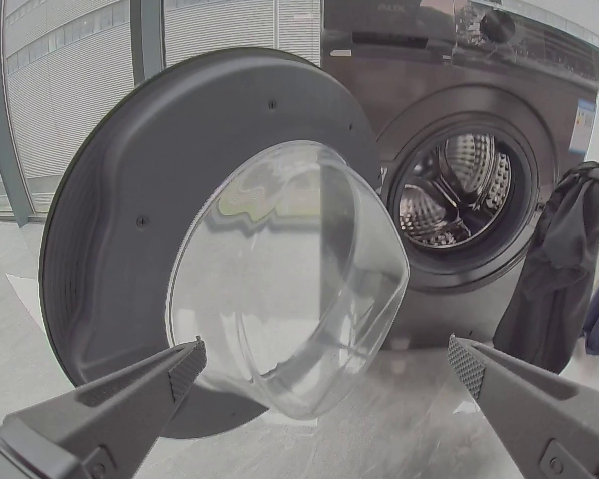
**Question:** I'd like the distance from the camera to the spot at [130, 376].
**Answer:** 6.7 cm.

**Question:** Which sits closer to the camera, the spot at [111, 281] or the spot at [407, 408], in this frame?
**Answer:** The spot at [111, 281].

**Question:** Tell me which of the spot at [115, 301] and the spot at [431, 256] is more distant from the lens.
**Answer:** The spot at [431, 256].

**Question:** Could you check which is nearer to the camera, the spot at [548, 192] or the spot at [441, 80]?
**Answer:** The spot at [441, 80].

